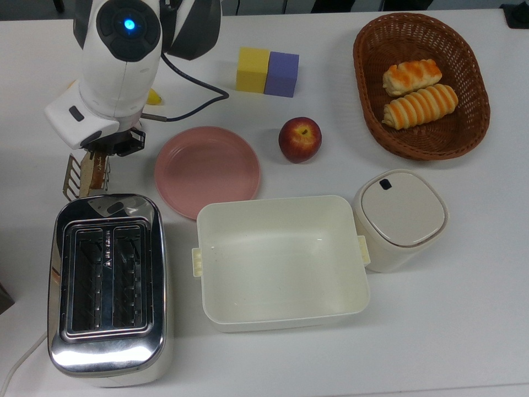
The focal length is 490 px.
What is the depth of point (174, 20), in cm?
59.8
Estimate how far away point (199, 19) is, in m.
0.605
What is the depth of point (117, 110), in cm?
61.3
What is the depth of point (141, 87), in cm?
57.2
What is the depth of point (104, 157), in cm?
82.5
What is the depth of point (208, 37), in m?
0.623
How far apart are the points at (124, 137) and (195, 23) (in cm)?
20.3
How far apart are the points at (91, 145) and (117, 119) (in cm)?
15.8
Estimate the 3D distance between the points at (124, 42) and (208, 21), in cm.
13.5
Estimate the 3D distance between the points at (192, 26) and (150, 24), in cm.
8.9
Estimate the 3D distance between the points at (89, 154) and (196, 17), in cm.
32.9
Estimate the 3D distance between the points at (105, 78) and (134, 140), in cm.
23.2
